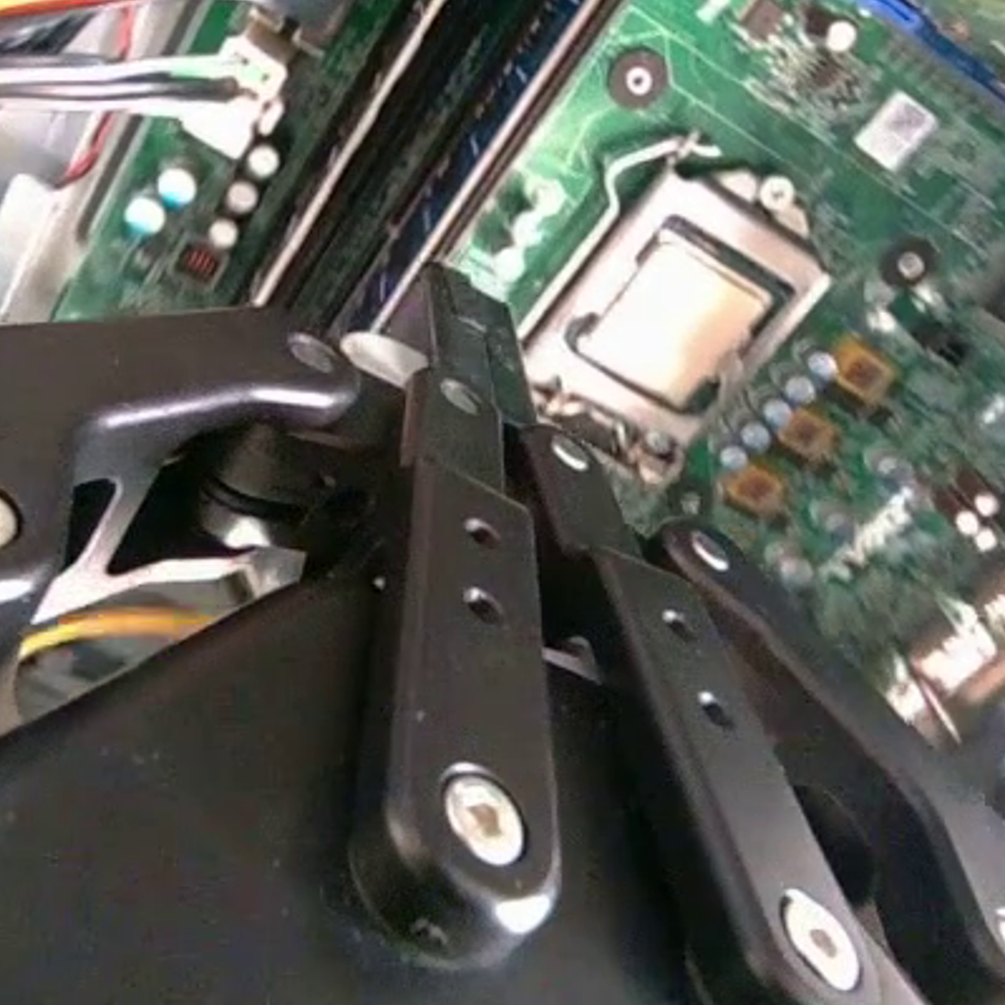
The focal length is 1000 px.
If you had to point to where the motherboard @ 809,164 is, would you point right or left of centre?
right

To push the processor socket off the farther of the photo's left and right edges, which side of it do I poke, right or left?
right

